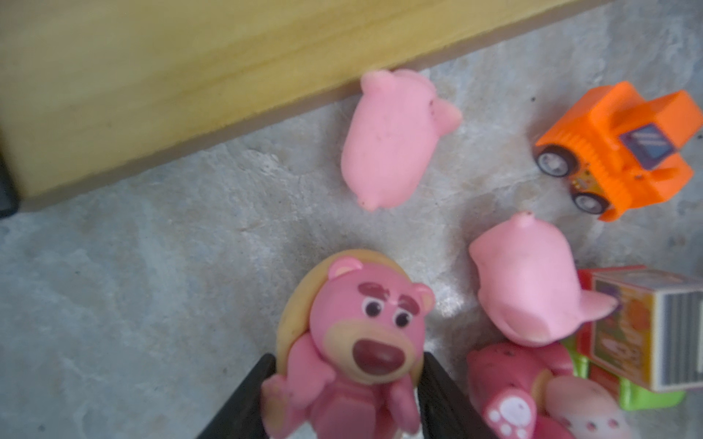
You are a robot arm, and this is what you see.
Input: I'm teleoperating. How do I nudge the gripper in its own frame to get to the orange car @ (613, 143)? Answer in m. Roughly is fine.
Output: Move 0.09 m right, 0.07 m up and 0.02 m forward.
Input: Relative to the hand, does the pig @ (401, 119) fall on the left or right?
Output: Looks like right.
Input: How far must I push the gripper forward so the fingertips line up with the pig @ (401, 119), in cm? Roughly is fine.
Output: Looks like 2 cm.
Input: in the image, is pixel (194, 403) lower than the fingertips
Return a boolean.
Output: True.
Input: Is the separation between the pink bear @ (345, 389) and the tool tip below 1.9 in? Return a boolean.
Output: True
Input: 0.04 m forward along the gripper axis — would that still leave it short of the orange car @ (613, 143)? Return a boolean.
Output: False
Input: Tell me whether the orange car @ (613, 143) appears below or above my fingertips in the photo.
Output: In the photo, the orange car @ (613, 143) is above the fingertips.
